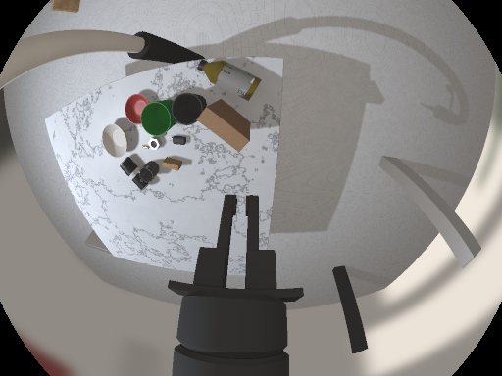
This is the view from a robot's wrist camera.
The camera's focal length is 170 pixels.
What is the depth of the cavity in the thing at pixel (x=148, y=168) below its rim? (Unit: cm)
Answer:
5.2
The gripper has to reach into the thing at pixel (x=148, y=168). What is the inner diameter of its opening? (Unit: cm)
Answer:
5.4
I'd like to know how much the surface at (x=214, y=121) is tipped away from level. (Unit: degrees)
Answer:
1
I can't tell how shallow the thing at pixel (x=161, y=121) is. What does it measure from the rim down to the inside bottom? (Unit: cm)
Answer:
7.9
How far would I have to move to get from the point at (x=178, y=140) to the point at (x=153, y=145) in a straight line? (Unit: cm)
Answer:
10.4
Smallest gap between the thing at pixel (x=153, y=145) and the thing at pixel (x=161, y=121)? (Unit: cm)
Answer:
4.7
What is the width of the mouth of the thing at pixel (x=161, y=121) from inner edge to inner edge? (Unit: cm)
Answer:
9.0
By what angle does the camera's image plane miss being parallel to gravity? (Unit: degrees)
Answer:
55
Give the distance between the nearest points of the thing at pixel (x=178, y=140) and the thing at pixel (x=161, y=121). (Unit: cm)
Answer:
3.2
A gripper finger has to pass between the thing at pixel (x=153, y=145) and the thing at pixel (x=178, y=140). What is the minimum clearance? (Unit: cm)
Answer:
3.2
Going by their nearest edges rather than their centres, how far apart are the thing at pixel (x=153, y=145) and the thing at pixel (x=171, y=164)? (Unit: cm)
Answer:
4.1
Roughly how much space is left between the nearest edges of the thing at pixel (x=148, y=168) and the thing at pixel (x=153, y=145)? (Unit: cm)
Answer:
5.5
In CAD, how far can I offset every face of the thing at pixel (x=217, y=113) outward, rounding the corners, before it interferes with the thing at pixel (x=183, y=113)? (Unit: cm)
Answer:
1.0
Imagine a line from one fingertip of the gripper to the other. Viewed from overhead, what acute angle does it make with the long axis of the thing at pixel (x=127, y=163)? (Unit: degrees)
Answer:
56
